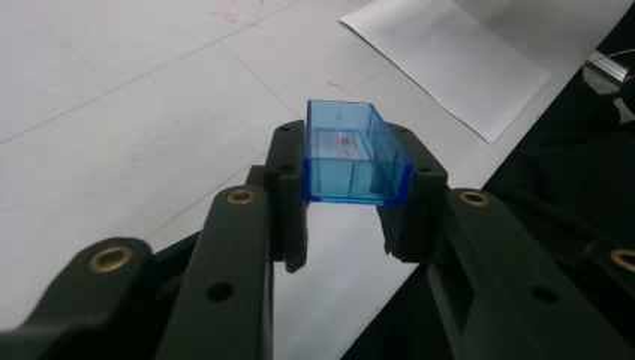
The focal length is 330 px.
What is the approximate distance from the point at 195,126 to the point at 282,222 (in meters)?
0.13

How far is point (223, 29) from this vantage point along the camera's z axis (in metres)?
0.24

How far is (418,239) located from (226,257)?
0.183ft

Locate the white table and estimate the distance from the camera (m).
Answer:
(113, 96), 0.195 m

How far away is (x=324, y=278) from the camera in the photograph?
16.8cm

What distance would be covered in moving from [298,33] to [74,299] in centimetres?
23.6

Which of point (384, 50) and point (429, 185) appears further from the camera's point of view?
point (384, 50)

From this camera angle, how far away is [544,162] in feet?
0.86

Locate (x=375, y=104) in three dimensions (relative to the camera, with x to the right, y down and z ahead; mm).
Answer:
(42, -53, 228)

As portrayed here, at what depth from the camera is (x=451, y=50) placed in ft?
0.88

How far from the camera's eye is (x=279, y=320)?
155 mm

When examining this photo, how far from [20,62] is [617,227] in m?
0.40

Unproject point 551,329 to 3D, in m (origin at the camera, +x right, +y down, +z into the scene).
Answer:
(0.034, 0.022, 0.047)

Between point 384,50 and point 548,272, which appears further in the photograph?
point 384,50

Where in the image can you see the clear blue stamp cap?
(354, 153)

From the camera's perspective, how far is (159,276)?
7.3 centimetres

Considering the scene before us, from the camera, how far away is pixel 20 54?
0.20 metres

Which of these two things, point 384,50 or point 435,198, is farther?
point 384,50

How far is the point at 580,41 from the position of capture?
12.08 inches
